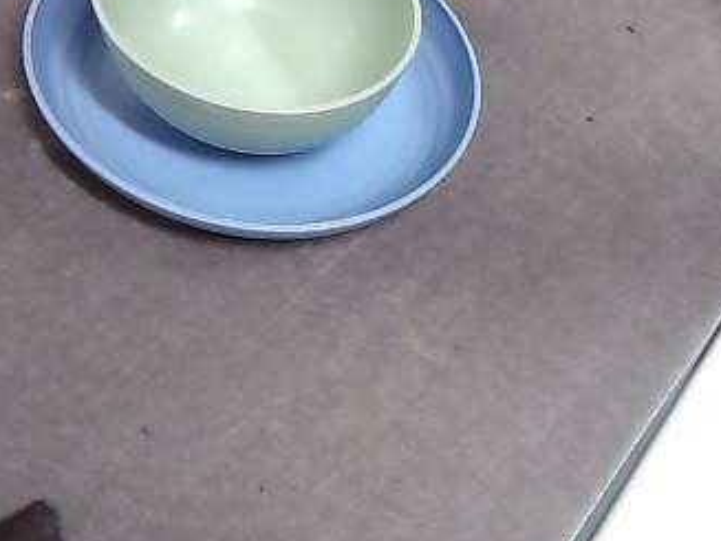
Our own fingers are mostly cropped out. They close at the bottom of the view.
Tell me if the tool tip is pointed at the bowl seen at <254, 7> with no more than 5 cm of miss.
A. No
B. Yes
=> A. No
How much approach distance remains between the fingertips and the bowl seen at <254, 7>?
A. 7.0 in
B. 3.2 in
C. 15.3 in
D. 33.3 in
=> C. 15.3 in
